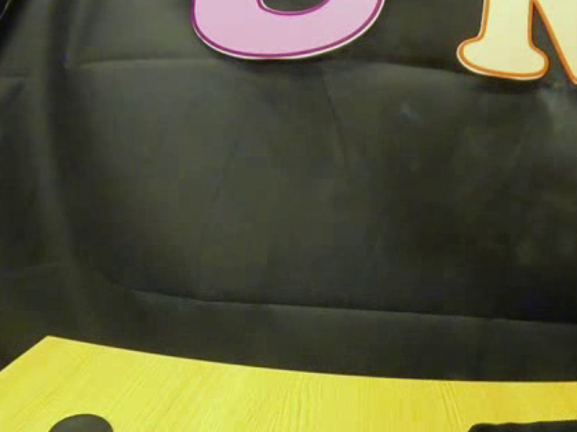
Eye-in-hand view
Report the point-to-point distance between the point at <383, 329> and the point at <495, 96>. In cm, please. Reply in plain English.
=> Straight line: 34.9 centimeters.
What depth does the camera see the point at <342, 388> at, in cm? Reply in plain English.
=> I'd estimate 30.9 centimeters.
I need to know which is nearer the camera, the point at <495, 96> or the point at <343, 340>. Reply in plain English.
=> The point at <495, 96> is closer to the camera.
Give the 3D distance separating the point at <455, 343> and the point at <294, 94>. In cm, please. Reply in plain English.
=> I'd say 39.9 centimeters.
